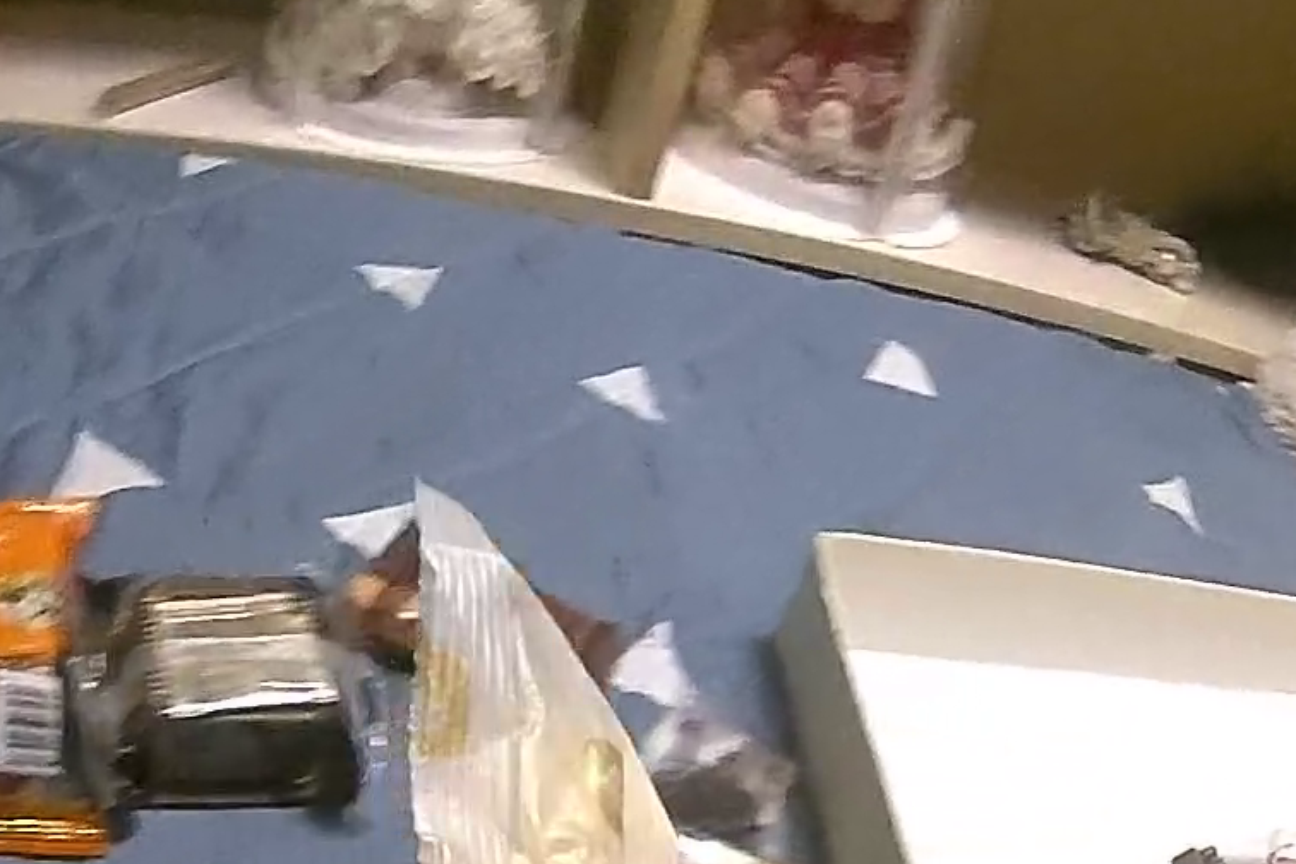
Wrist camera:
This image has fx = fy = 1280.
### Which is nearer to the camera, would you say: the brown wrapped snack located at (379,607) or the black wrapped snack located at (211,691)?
The black wrapped snack.

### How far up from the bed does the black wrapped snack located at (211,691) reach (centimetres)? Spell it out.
Two centimetres.

